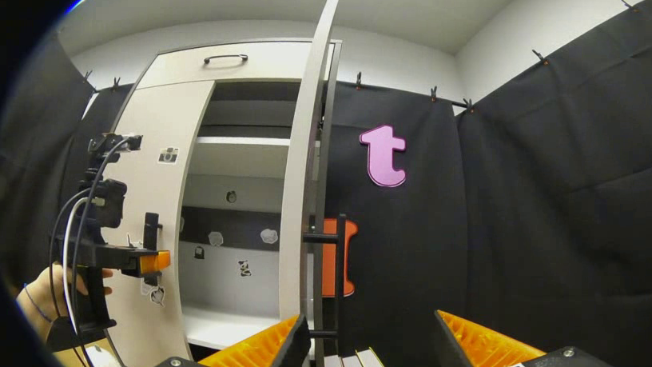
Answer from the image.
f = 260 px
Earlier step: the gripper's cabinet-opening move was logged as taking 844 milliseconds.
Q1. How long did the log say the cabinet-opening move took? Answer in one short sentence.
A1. The log said it took 844 milliseconds.

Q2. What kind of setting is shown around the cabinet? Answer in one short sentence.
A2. It is an indoor space with black cloth hung around the walls.

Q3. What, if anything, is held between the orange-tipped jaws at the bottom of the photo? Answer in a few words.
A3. Nothing, they are empty.

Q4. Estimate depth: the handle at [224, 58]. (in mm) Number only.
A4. 431

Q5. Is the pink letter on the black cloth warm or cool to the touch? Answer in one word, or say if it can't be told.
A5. Unknown

